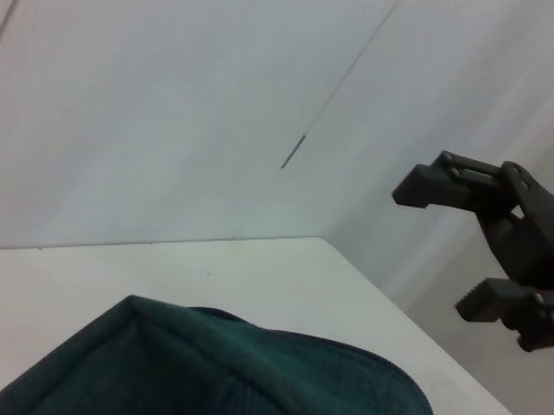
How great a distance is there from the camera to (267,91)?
23.10 inches

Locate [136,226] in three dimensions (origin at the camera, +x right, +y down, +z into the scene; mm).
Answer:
(-124, 17, 590)

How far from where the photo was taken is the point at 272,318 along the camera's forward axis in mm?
654

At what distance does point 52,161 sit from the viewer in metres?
0.462

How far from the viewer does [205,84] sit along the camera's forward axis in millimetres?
521

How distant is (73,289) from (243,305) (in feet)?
0.617

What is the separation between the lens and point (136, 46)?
44.5 centimetres

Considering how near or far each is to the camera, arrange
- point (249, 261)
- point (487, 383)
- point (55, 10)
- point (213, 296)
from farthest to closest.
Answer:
point (487, 383) > point (249, 261) > point (213, 296) > point (55, 10)

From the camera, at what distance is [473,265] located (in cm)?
162.9

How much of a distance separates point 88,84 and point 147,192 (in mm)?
144

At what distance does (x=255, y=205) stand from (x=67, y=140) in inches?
11.52

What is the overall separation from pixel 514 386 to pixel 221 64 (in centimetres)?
132.6

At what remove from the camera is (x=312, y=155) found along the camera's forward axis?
731 mm

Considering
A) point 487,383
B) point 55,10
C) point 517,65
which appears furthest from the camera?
point 487,383

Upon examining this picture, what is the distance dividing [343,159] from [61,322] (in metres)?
0.430

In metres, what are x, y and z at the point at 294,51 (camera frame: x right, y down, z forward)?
(0.014, -0.131, 0.573)

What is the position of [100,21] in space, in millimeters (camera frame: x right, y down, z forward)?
(-107, -113, 411)

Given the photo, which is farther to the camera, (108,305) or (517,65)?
(517,65)

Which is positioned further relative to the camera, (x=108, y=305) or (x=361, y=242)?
(x=361, y=242)

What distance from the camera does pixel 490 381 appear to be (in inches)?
63.25

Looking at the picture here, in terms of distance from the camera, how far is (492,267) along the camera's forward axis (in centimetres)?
160.4

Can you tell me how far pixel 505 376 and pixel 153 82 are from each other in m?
1.364

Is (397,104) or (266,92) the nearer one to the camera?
(266,92)
